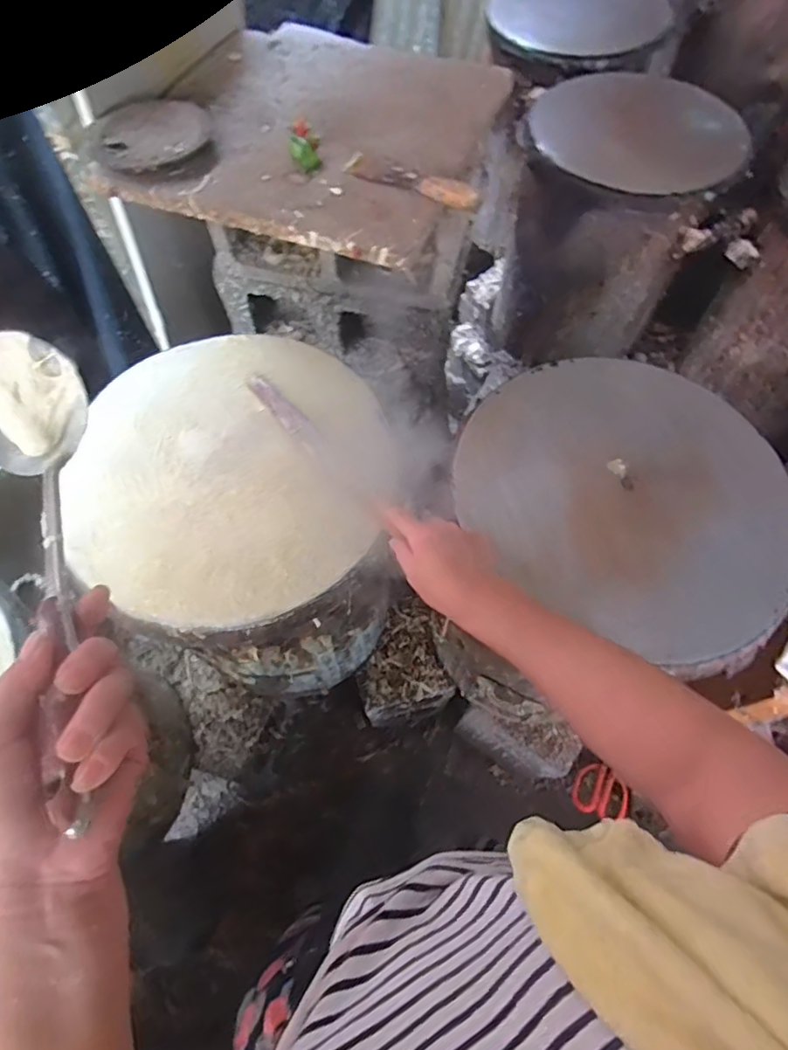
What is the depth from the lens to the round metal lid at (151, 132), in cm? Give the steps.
Edges: (89, 146), (212, 124)
True span across the view ≈ 15.3 cm
Apparent span = √((212 − 89)² + (146 − 124)²) = 125 px
Focal length ≈ 540 px
Distance from the camera = focal length × true span / apparent span = 540 × 15.3 / 125 = 66.1 cm
